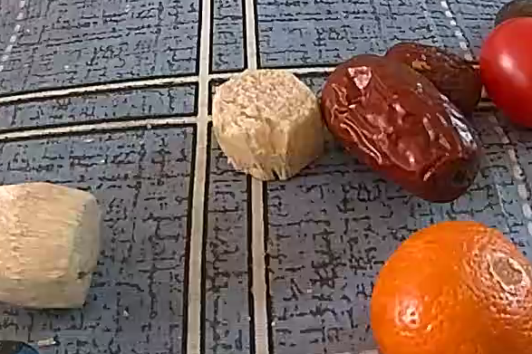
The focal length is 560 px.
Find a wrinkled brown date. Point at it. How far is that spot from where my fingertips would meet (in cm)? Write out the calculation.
Where the fingertips would meet: pixel (280, 330), depth ≈ 13.1 cm
Wrinkled brown date: pixel (393, 121), depth ≈ 12.3 cm
Forward = object depth − fingertip depth = 12.3 − 13.1 = -0.8 cm
Right of the fingertips ≈ 2.5 cm
Down from the fingertips ≈ -4.9 cm
Distance = √(forward² + right² + down²) = √((-0.8)² + 2.5² + (-4.9)²) = 5.6 cm
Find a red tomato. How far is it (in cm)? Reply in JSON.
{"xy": [529, 64], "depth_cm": 13.7}
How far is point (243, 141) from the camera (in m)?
0.134
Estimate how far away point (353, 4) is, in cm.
18.3
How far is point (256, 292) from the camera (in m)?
0.122
